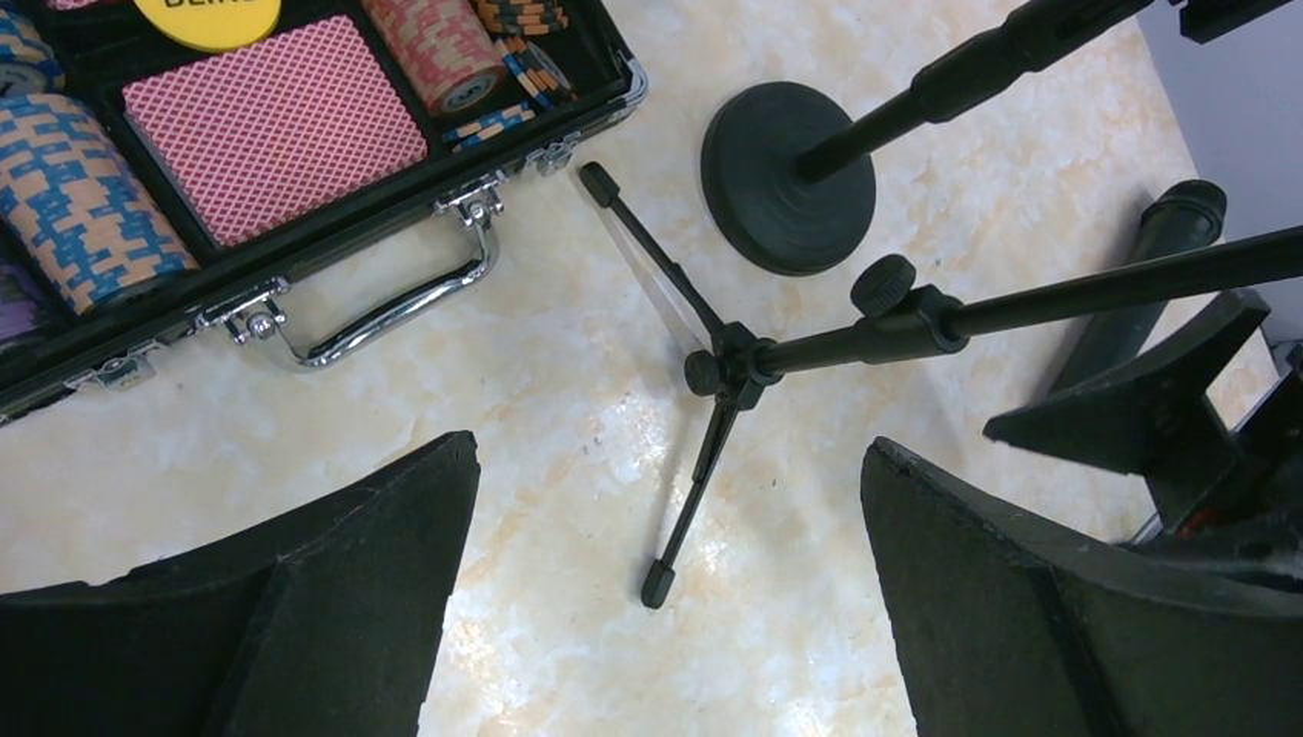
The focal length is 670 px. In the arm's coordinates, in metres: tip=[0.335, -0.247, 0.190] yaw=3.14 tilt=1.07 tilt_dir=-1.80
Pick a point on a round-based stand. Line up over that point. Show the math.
Round-based stand: at (793, 221)
Spot straight below the gripper: (517, 463)
Offset right in the picture ~ 0.141 m
Offset up in the picture ~ 0.131 m
Picture right, in the arm's axes = (cos(yaw), sin(yaw)) = (cos(3.14), sin(3.14)) = (-1.000, 0.002)
Picture up, in the arm's axes = (-sin(yaw), cos(yaw)) = (-0.002, -1.000)
Move = offset right * picture right + offset up * picture up = 0.141 * (-1.000, 0.002) + 0.131 * (-0.002, -1.000) = (-0.141, -0.131) m
Goal = tip + move = (0.335, -0.247) + (-0.141, -0.131) = (0.194, -0.378) m
Distance to move = sqrt((-0.141)**2 + (-0.131)**2) = 0.192 m
Lined up before moving (within 0.02 m)? 0.192 >= 0.02, so no
